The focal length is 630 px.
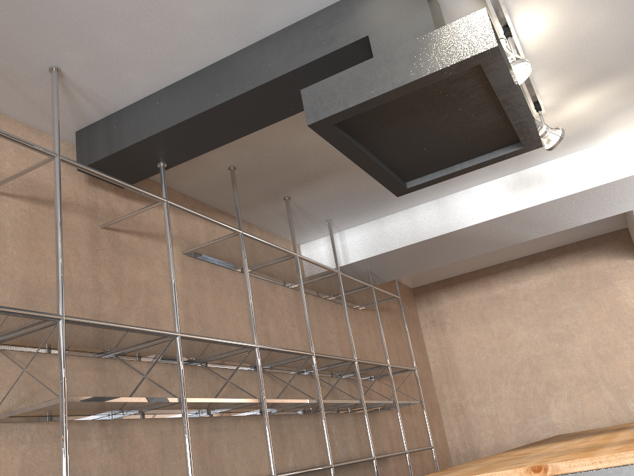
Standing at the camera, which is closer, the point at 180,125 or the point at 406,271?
the point at 180,125

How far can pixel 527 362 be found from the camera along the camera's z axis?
6067mm

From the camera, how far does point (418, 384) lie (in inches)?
191

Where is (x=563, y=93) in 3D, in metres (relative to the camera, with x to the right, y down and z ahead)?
(1.21, -0.71, 3.11)

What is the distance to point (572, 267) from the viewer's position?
6.07 m

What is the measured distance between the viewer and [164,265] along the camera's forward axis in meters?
3.12

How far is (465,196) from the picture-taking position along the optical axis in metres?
4.09

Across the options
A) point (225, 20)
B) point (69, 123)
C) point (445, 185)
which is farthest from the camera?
point (445, 185)

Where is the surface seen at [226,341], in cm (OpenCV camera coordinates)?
(-39, 44, 273)

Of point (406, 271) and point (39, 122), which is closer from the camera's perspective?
point (39, 122)

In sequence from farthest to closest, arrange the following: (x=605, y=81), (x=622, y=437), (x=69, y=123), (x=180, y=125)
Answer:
(x=605, y=81) > (x=69, y=123) > (x=180, y=125) > (x=622, y=437)

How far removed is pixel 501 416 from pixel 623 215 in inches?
85.0

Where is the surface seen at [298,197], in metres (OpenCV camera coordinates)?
(-0.11, -0.24, 3.77)

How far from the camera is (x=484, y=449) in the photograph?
607cm

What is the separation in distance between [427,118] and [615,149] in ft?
7.39

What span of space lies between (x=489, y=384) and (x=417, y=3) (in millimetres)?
4859

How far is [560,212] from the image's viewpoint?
4.10 m

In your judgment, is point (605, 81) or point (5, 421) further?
point (605, 81)

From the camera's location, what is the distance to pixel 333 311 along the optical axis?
15.6 feet

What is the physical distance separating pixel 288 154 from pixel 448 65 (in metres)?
1.63

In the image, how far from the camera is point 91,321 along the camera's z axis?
81.7 inches

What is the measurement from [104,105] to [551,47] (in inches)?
74.4

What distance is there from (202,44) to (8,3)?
0.64 metres
